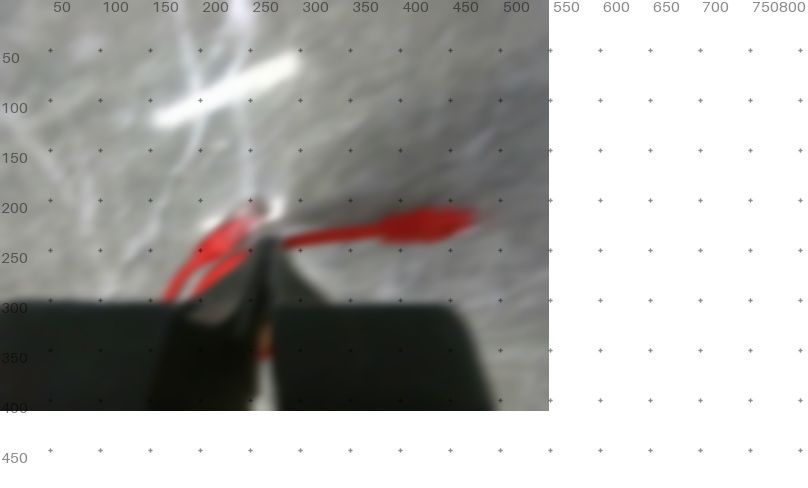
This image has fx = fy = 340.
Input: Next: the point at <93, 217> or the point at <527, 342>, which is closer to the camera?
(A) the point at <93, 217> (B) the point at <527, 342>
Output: (B) the point at <527, 342>
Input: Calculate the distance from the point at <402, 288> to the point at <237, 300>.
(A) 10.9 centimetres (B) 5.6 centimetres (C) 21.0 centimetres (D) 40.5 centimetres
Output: (A) 10.9 centimetres
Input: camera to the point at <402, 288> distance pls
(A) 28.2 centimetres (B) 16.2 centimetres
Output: (B) 16.2 centimetres
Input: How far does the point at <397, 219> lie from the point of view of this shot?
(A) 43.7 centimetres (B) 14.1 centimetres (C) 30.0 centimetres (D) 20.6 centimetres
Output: (B) 14.1 centimetres
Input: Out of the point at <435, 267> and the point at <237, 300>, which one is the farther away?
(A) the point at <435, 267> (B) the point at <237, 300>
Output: (A) the point at <435, 267>
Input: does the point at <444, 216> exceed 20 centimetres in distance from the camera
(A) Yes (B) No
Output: (B) No
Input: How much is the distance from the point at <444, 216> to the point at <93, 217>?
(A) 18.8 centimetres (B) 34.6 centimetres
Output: (A) 18.8 centimetres
